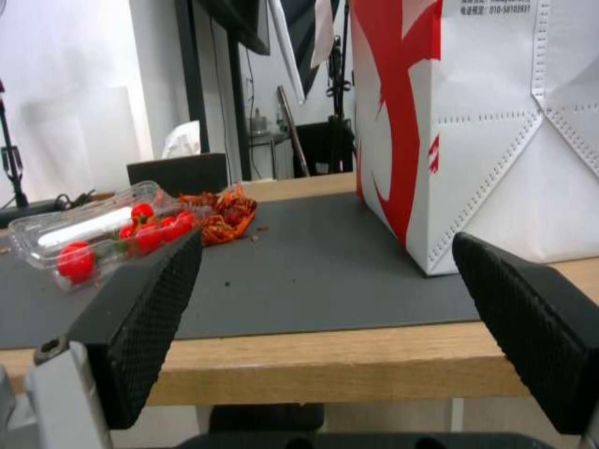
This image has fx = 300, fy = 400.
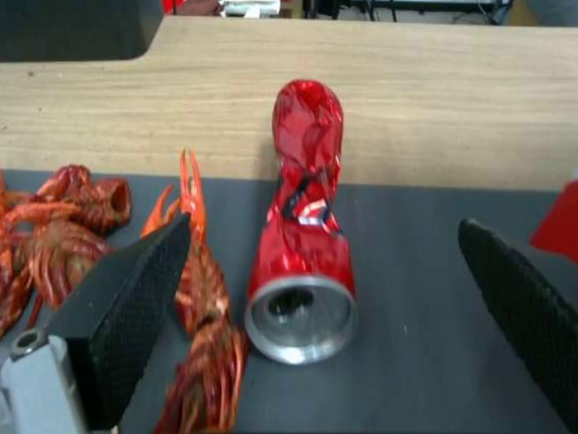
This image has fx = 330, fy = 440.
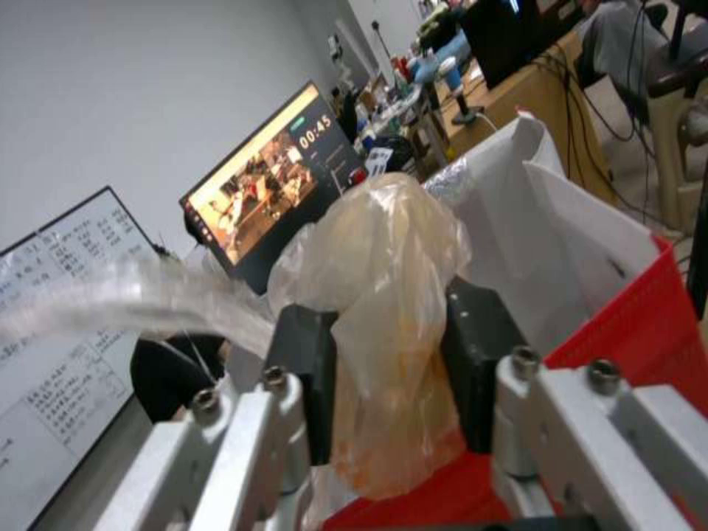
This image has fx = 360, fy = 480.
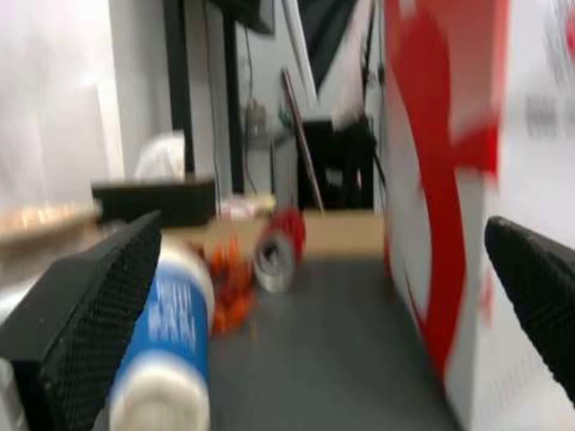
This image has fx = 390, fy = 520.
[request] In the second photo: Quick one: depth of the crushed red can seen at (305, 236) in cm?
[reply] 15.7 centimetres
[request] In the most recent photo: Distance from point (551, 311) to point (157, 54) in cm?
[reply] 90.6 centimetres
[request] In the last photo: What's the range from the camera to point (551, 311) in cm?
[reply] 9.4 centimetres
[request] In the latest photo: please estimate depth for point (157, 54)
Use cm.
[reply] 87.2 centimetres
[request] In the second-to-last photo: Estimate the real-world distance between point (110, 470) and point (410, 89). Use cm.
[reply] 258.4 centimetres
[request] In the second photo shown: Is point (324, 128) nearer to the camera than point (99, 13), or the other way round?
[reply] point (324, 128)
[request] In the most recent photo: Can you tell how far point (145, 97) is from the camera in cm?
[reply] 84.5 centimetres
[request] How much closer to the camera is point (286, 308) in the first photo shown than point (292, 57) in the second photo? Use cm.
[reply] 13.0 centimetres
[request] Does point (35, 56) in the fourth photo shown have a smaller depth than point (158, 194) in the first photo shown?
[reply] no
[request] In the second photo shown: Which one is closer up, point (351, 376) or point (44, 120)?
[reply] point (351, 376)
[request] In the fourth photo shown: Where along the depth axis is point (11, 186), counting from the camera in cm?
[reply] 89.2 centimetres
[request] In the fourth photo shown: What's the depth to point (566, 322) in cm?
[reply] 8.9 centimetres
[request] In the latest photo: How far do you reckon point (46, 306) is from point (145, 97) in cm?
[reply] 83.3 centimetres
